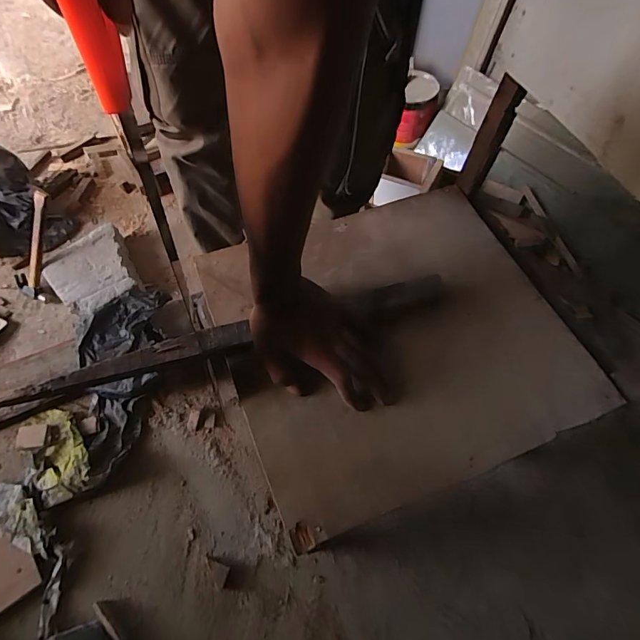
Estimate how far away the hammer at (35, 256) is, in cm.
90.3
